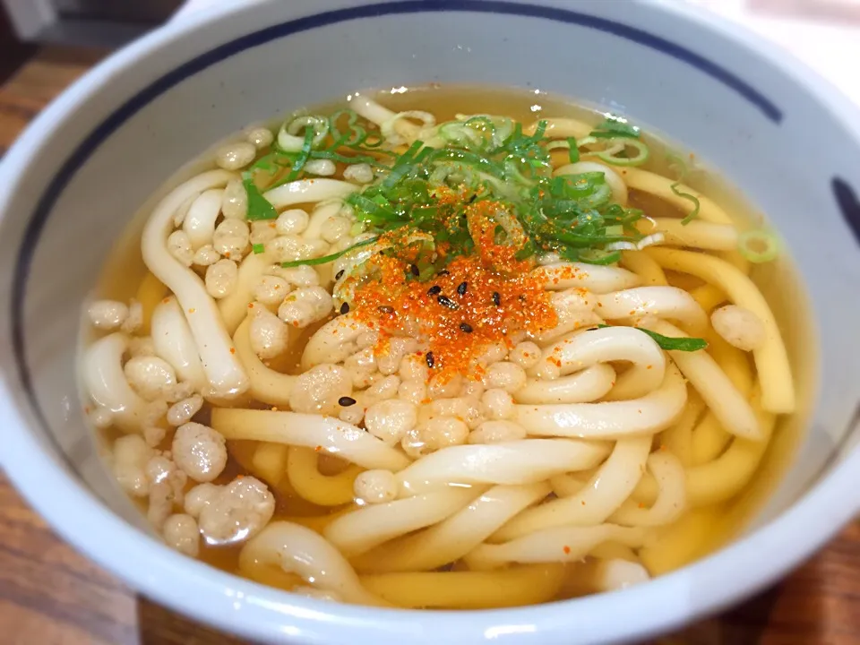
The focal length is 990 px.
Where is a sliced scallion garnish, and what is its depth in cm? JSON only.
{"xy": [327, 257], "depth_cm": 22.5}
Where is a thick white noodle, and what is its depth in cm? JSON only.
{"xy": [194, 288], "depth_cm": 22.2}
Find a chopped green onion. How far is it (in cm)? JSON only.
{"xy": [672, 340], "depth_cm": 21.1}
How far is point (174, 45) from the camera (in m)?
0.211
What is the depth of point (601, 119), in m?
0.257
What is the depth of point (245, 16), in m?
0.220
